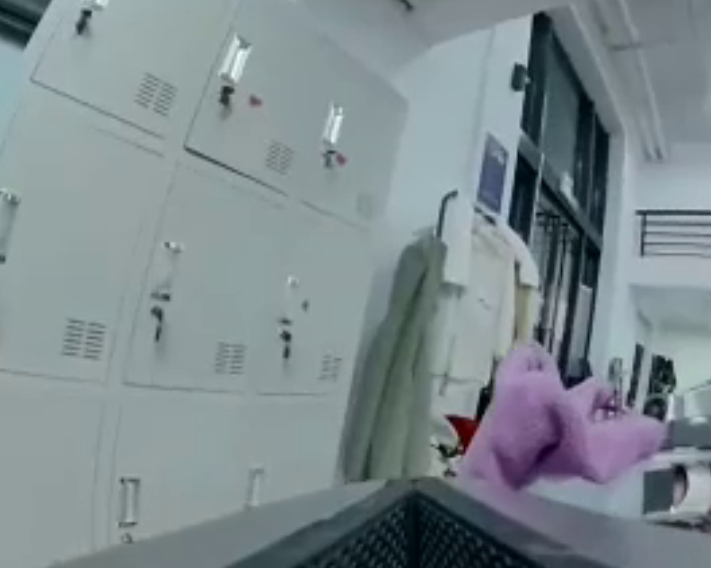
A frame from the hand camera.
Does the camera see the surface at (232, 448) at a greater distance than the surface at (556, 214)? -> no
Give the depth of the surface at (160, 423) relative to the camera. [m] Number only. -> 0.764
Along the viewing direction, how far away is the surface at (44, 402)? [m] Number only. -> 0.613
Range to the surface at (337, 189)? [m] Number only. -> 1.054
